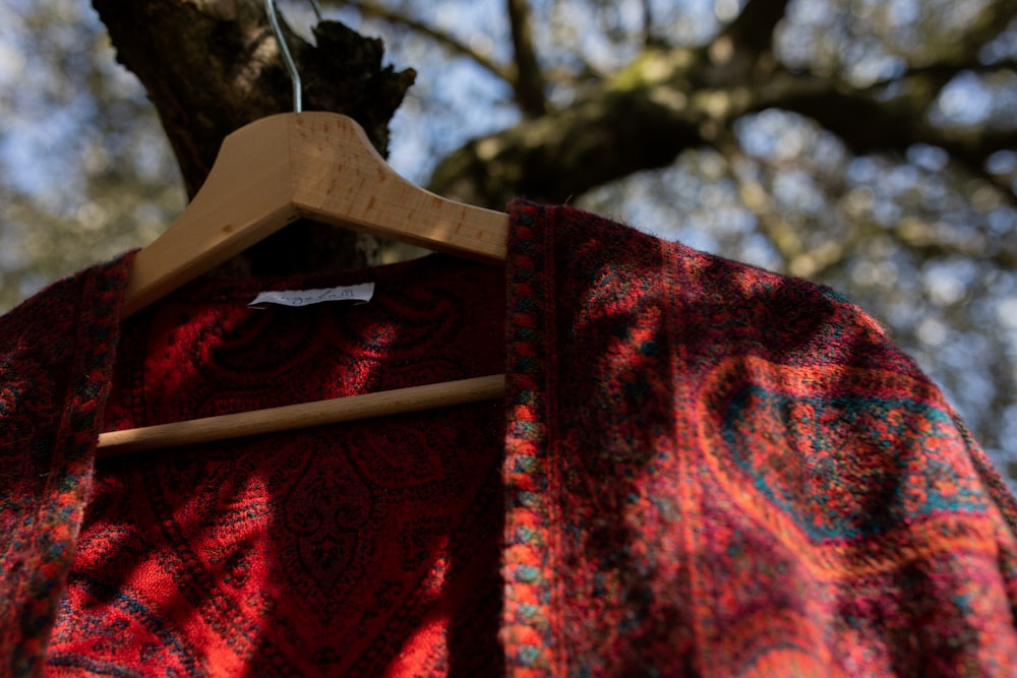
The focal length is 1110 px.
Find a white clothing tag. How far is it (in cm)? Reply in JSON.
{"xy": [315, 296], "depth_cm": 59.5}
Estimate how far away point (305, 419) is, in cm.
55.5
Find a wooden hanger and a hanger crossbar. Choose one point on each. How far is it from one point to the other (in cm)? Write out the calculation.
Wooden hanger: at (275, 200), depth ≈ 56.8 cm
Hanger crossbar: at (301, 417), depth ≈ 55.5 cm
Gap in the image plane ≈ 11.1 cm
Depth gap = 56.8 - 55.5 = 1.3 cm
Total distance = sqrt(gap in the image plane^2 + depth gap^2) = sqrt(11.1^2 + 1.3^2) = 11.2 cm
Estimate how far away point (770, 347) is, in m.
0.514
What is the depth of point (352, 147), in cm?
57.2
